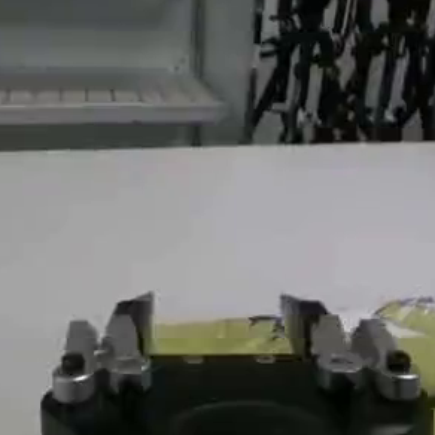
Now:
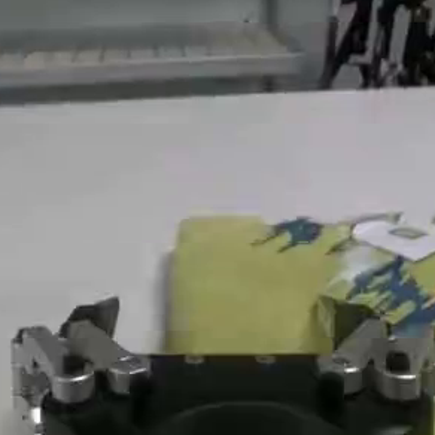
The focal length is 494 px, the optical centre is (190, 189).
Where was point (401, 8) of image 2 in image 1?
[315, 65]
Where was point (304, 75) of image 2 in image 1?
[229, 122]
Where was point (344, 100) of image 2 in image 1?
[259, 155]
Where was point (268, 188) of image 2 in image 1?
[186, 242]
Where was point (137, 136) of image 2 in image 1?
[65, 187]
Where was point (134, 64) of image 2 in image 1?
[65, 107]
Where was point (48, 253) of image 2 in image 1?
out of view
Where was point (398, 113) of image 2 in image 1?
[306, 169]
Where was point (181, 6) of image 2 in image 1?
[112, 50]
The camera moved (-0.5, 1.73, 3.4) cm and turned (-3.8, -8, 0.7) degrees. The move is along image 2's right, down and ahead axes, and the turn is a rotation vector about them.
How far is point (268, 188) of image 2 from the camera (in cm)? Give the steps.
Same point in image 1: (186, 242)
Lens distortion: small
Corrected for the turn = (186, 242) rotated by (3.8, 8, -0.7) degrees = (256, 209)
Disparity in y = 209 - 188 = 21 px
Pixels from centre = 209 - 189 = 20 px
Depth = (focal length × move down - pixels from centre × move ahead) / disparity = (494 × 1.73 - 20 × 3.4) / 21 = (854.62 - 68) / 21 = 786.62 / 21 = 37.5 cm
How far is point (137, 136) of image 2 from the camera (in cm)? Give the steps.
Same point in image 1: (65, 187)
Lens distortion: small
Corrected for the turn = (65, 187) rotated by (3.8, 8, -0.7) degrees = (136, 156)
Disparity in y = 156 - 136 = 20 px
Pixels from centre = 156 - 189 = -33 px
Depth = (focal length × move down - pixels from centre × move ahead) / disparity = (494 × 1.73 - (-33) × 3.4) / 20 = (854.62 - (-112.2)) / 20 = 966.82 / 20 = 48.3 cm
